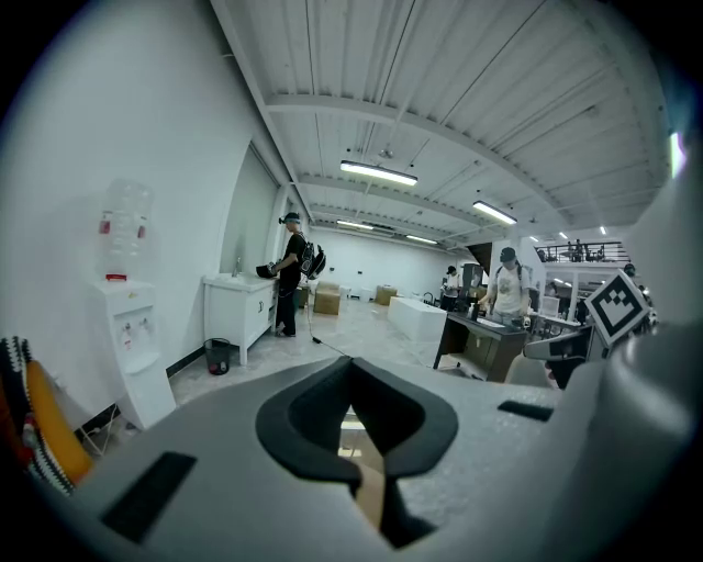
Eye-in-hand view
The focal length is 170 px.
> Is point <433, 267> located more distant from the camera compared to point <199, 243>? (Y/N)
Y.
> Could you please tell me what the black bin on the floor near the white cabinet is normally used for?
It is normally used for holding rubbish until it is thrown away.
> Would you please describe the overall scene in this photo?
This is a bright indoor workspace with white walls, a ribbed white ceiling and long ceiling lights. A person wearing a backpack stands at a white cabinet with a basin on the left, while other people are around the tables on the right. A white water dispenser stands against the left wall, and some brown boxes sit towards the back.
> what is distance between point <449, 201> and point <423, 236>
1.63 m.
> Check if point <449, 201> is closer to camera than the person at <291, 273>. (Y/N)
N.
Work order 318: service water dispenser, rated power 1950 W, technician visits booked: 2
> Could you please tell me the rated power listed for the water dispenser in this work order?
It is 1950 W.
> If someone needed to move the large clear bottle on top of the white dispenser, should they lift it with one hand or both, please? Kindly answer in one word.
Both
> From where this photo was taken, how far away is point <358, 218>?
4.65 m.
